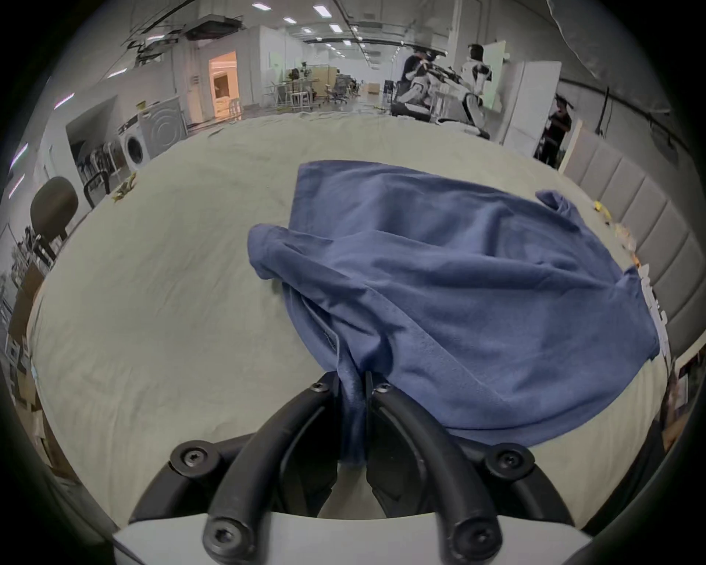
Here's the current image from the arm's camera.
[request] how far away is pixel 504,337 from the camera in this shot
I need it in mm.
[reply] 145 mm
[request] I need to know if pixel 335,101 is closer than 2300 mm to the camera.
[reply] no
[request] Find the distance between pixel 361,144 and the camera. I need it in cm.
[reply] 33.4 cm
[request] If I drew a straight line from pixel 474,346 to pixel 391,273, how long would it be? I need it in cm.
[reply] 8.8 cm
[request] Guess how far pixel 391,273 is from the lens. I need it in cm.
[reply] 15.9 cm
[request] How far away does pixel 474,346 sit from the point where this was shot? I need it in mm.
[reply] 141 mm
